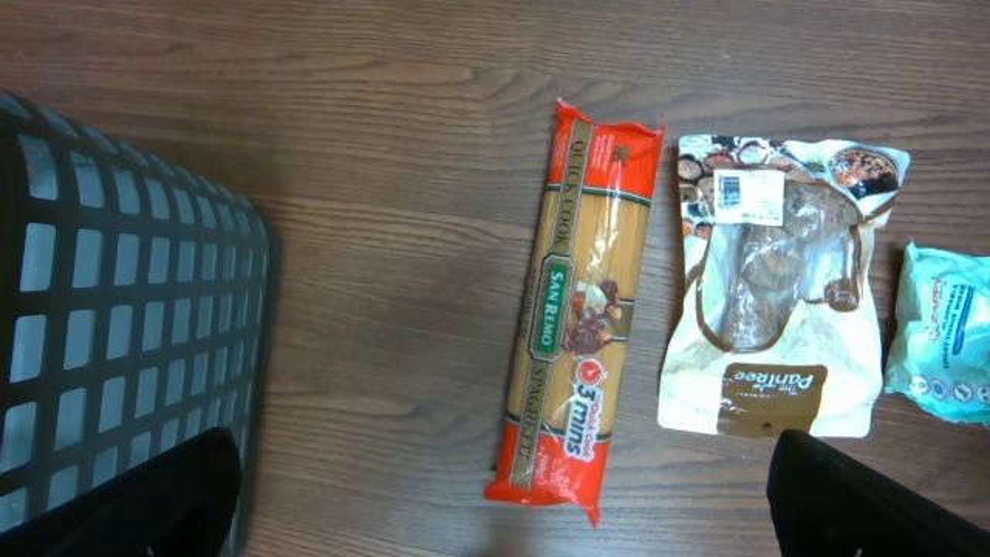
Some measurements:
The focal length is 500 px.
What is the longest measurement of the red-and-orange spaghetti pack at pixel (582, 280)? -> around 28.7cm
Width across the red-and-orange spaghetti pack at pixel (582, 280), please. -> around 8.0cm
